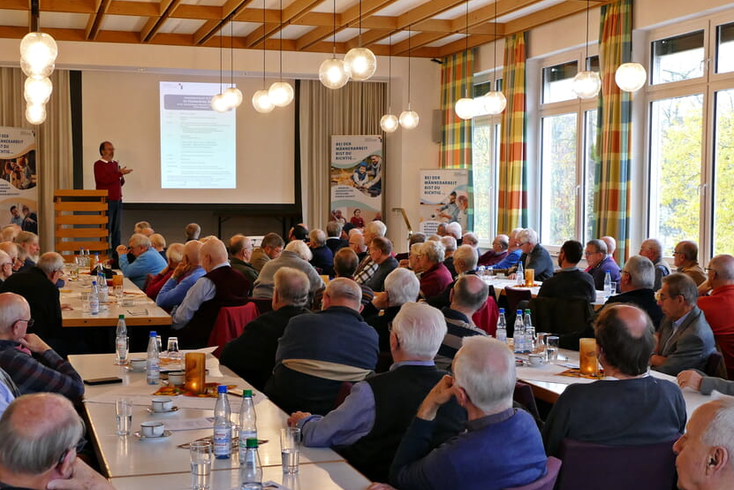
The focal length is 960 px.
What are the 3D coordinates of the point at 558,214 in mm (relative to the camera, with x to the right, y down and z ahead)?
(2762, -437, 13786)

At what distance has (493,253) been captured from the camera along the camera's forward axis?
12.1m

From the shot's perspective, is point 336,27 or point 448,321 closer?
point 448,321

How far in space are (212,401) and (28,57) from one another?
393 centimetres

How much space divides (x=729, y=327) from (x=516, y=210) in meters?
7.85

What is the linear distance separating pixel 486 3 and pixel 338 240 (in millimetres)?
3882

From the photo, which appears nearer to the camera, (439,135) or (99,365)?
(99,365)

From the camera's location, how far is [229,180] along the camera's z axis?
55.8 ft

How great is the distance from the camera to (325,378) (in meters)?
4.53

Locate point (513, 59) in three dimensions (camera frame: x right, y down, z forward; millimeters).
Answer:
(2134, -2688, 14017)

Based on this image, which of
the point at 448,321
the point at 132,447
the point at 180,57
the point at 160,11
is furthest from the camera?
the point at 180,57

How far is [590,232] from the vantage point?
41.0 feet

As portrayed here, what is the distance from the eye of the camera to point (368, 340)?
4622 millimetres

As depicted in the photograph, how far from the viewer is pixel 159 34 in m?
15.3

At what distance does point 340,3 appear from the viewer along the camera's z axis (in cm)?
1289

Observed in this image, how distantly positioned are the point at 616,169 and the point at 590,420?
858cm

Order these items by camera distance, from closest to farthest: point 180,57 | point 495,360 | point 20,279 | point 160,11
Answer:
point 495,360
point 20,279
point 160,11
point 180,57

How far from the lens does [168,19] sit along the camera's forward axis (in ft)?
45.2

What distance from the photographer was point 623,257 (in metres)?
11.6

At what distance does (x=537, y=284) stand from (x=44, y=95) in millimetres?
5407

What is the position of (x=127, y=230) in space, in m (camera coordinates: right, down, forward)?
(-4.23, -0.25, 17.01)

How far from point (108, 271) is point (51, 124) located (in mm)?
5626

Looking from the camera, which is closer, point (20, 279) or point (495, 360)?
point (495, 360)
